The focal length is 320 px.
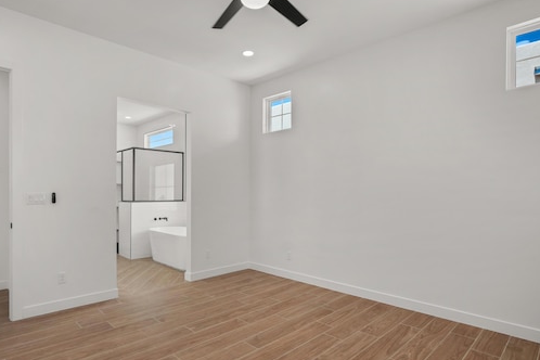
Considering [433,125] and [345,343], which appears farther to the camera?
[433,125]

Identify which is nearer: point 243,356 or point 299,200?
point 243,356

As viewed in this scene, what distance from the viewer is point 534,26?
2961 mm

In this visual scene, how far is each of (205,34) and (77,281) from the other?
2.98m

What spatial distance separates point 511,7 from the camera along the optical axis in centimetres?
300

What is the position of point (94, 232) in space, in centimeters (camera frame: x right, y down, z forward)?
(-193, 58, 332)

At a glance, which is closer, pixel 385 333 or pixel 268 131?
pixel 385 333

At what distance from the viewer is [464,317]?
304 cm

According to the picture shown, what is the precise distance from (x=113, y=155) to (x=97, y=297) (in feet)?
5.24

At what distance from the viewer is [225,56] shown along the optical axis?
4055mm

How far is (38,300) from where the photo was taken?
114 inches

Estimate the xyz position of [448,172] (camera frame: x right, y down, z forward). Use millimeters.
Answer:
(1726, -59, 3239)

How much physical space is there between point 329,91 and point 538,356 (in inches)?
129

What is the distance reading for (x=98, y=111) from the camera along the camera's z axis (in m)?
3.42

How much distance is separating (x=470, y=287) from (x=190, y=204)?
3306mm

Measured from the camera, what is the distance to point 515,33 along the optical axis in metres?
3.04

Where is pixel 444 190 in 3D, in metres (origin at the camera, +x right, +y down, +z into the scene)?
(1.70, 0.11, 3.26)

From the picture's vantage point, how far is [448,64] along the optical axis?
130 inches

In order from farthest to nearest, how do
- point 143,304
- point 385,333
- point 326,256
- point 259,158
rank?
1. point 259,158
2. point 326,256
3. point 143,304
4. point 385,333

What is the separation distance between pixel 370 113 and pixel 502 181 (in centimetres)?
147

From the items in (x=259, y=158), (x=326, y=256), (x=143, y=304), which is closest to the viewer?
(x=143, y=304)

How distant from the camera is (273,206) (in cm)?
476

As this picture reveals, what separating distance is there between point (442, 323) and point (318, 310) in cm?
115
